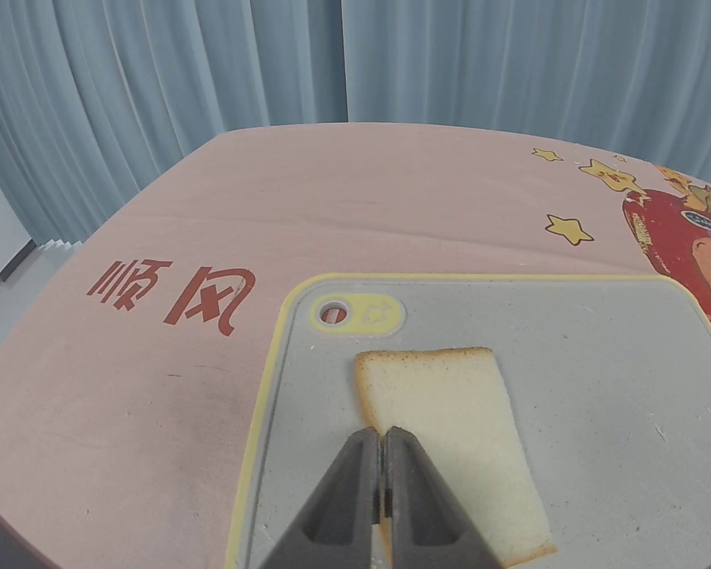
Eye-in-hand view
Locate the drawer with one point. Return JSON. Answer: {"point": null}
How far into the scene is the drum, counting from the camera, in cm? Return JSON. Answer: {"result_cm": null}
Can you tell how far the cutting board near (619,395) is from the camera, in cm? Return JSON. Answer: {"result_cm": 9.3}
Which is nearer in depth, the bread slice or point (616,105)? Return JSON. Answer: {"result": "bread slice"}
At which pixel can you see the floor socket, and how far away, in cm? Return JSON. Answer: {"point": null, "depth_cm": null}
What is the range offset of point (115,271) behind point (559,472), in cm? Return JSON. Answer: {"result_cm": 11.1}
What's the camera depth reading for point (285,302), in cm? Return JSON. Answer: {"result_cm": 14.9}
